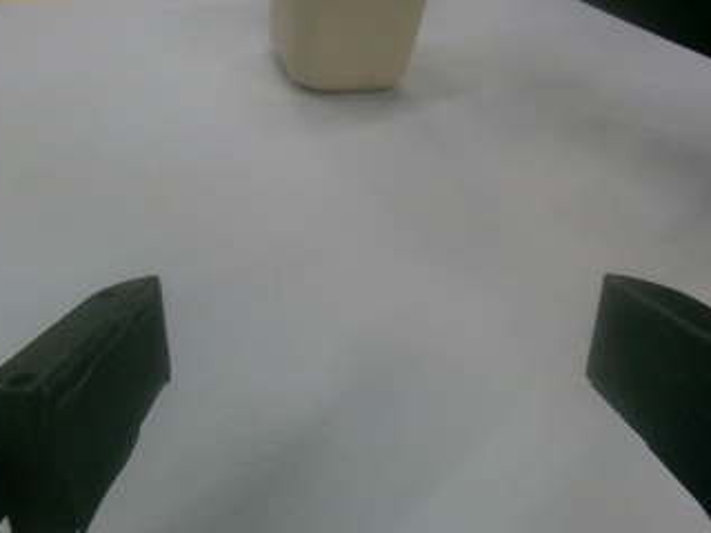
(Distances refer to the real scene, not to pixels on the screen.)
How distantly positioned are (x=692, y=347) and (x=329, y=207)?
0.171 metres

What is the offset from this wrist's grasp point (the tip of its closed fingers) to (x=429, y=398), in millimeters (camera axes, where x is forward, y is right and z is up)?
(55, 21, -39)

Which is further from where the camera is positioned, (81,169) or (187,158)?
(187,158)

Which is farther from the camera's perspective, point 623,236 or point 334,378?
point 623,236

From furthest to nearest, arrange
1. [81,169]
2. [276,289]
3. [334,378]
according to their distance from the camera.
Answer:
[81,169], [276,289], [334,378]

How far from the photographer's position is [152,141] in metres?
0.234

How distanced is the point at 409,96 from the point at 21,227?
0.239 m

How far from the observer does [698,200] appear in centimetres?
30.3

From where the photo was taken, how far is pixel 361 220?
22.5cm

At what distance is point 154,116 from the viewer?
249 millimetres

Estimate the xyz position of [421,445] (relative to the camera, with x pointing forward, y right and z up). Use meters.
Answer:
(0.155, 0.021, -0.057)

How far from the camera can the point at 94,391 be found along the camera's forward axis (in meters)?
0.066

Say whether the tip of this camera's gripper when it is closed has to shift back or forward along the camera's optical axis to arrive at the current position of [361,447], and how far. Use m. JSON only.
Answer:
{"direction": "forward", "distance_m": 0.037}

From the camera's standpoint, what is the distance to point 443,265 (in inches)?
8.48

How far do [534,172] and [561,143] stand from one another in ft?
0.162

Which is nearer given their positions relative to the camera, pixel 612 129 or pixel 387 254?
pixel 387 254

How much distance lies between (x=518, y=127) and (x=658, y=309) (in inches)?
10.58

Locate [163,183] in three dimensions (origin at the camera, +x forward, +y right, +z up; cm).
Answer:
(21.4, -8.8, 3.8)

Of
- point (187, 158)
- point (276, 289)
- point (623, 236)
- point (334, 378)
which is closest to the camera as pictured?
point (334, 378)

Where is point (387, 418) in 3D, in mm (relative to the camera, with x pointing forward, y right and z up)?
(159, 10, -50)

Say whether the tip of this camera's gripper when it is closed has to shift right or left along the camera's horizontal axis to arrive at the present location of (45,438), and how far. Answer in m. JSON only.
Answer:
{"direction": "left", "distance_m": 0.043}

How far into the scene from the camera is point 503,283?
21.5cm

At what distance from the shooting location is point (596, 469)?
0.162 m

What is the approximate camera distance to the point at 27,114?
0.228m

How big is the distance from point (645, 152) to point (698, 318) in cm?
30.9

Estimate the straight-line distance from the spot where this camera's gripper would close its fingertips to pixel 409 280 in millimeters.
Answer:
94

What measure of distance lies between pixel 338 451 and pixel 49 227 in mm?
141
